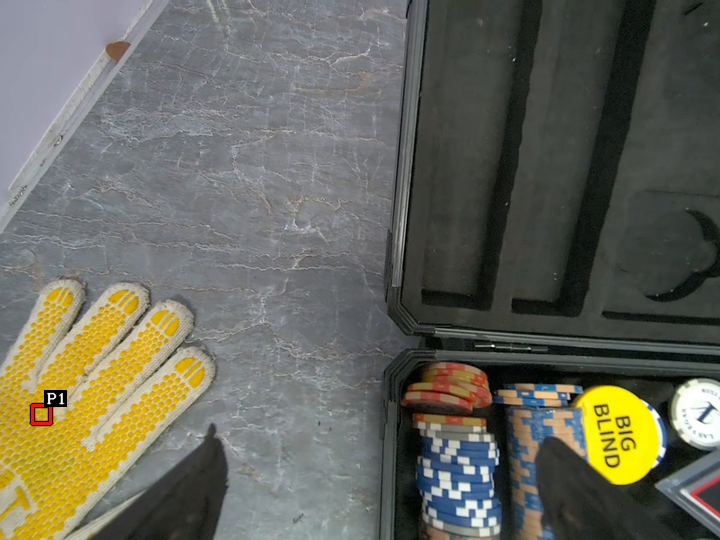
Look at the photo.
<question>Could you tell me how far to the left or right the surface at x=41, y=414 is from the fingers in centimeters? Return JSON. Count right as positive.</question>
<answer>{"right_cm": -20.3}</answer>
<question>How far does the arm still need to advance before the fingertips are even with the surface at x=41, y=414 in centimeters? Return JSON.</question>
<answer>{"result_cm": 7.5}</answer>
